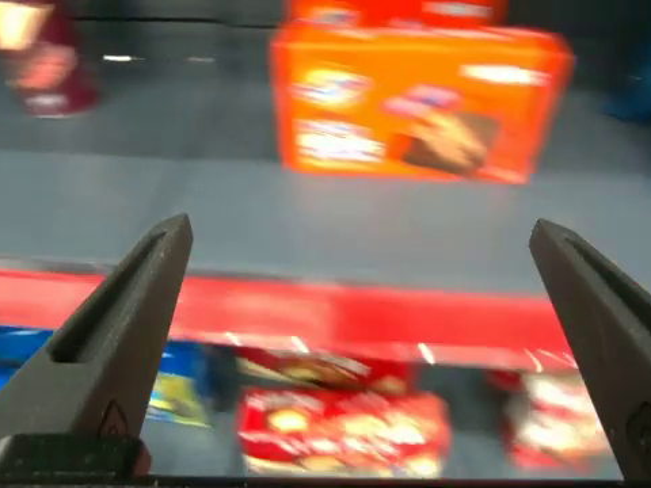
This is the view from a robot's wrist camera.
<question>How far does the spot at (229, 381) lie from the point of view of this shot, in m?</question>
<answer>The spot at (229, 381) sits about 0.669 m away.</answer>
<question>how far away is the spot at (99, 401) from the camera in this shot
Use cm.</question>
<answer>I'd estimate 7.1 cm.</answer>
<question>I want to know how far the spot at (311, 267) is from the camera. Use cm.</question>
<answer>I'd say 27.7 cm.</answer>
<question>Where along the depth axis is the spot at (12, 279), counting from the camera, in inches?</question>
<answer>About 11.4 in from the camera.</answer>
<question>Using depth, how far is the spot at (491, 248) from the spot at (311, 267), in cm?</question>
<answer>11.7 cm</answer>
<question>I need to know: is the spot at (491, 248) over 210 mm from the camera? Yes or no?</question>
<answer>yes</answer>
